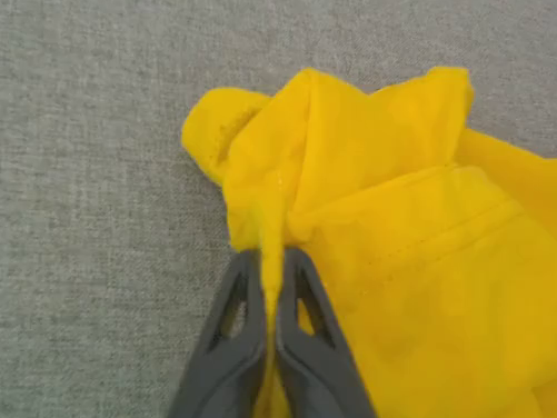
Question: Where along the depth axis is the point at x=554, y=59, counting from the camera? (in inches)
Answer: ~10.3 inches.

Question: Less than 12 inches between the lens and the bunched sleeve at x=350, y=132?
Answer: Yep.

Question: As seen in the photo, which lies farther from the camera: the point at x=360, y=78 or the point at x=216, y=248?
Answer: The point at x=360, y=78.

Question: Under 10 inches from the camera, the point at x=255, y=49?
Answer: Yep.

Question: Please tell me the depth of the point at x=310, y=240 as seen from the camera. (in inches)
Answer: ~4.9 inches.

